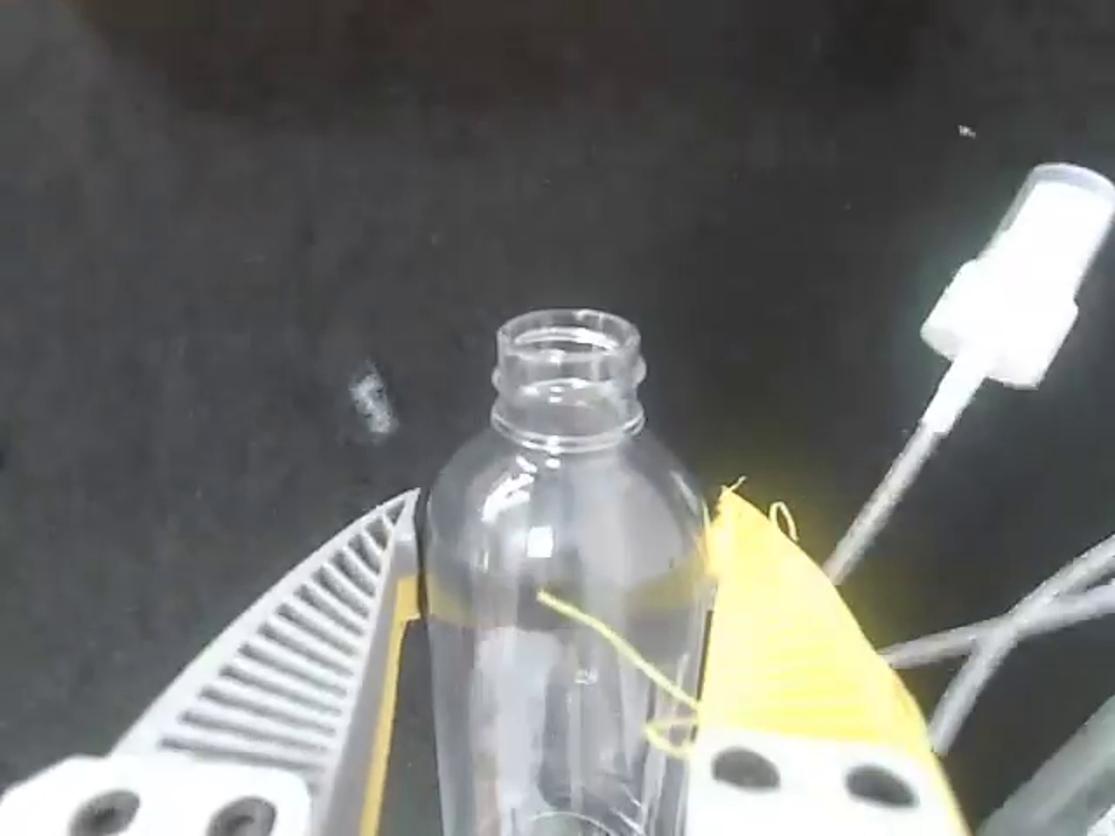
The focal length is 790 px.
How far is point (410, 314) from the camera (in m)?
0.175
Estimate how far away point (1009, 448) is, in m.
0.180
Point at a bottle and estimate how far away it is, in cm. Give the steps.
Position in the image: (563, 500)
Endpoints: (424, 573), (704, 573)
Size in the image = 704 - 424 = 280 px
Real size ≈ 4.2 cm
Distance = focal length · real size / size in the image = 790 · 4.2 / 280 = 11.8 cm
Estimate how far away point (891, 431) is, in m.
0.180
